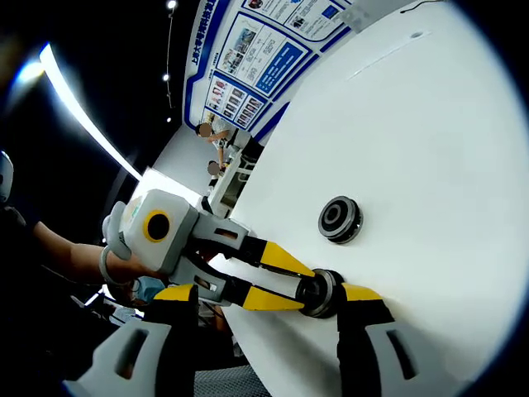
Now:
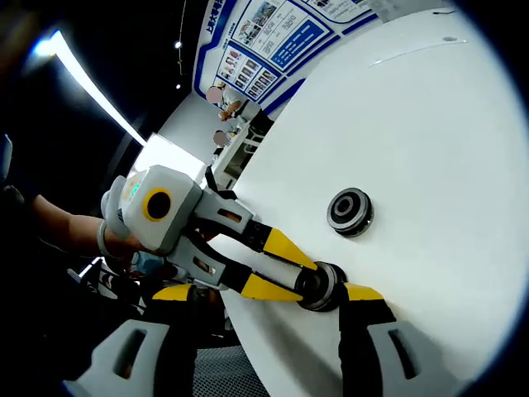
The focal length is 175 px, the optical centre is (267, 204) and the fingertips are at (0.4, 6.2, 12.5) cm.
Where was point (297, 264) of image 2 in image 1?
[294, 273]
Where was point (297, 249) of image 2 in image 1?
[293, 258]
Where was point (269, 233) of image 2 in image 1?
[264, 246]
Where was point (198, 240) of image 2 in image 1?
[198, 260]
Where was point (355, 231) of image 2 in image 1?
[346, 237]
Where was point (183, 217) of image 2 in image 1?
[183, 237]
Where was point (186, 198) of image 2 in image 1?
[184, 219]
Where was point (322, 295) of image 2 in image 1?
[322, 301]
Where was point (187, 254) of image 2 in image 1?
[188, 273]
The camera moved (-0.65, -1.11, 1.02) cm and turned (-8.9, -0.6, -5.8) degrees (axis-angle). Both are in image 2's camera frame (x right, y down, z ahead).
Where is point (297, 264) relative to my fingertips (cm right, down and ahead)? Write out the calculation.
Match in image 1: (294, 273)
Lens distortion: small
Corrected for the turn = (294, 273) rotated by (8.9, 0.6, 5.8) degrees = (289, 246)
Parallax in y = 246 - 264 = -18 px
Pixels from centre = 246 - 204 = 42 px
Depth = (focal length * move down - pixels from centre * move ahead) / parallax = (175 * (-1.11) - 42 * 1.02) / (-18) = (-194.25 - 42.84) / (-18) = -237.09 / (-18) = 13.2 cm
Right of the camera: about 2.3 cm
Down from the camera: about 4.7 cm
Offset = (right, down, depth) - fingertips = (2.3, 4.7, 13.2) - (0.4, 6.2, 12.5) = (1.9, -1.5, 0.7) cm
If I closed now, would that point be between the fingertips? maybe
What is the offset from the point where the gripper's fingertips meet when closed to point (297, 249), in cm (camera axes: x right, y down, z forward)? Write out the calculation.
Match in image 1: (293, 258)
Lens distortion: small
Corrected for the turn = (293, 258) rotated by (8.9, 0.6, 5.8) degrees = (290, 232)
Parallax in y = 232 - 249 = -17 px
Pixels from centre = 232 - 204 = 28 px
Depth = (focal length * move down - pixels from centre * move ahead) / parallax = (175 * (-1.11) - 28 * 1.02) / (-17) = (-194.25 - 28.56) / (-17) = -222.81 / (-17) = 13.1 cm
Right of the camera = (x - centre x) * depth / focal length = (297 - 267) * 13.1 / 175 = 2.2 cm
Down from the camera = (y - centre y) * depth / focal length = (249 - 204) * 13.1 / 175 = 3.4 cm
Offset = (right, down, depth) - fingertips = (2.2, 3.4, 13.1) - (0.4, 6.2, 12.5) = (1.8, -2.8, 0.6) cm
If I closed now, would that point be between the fingertips? no
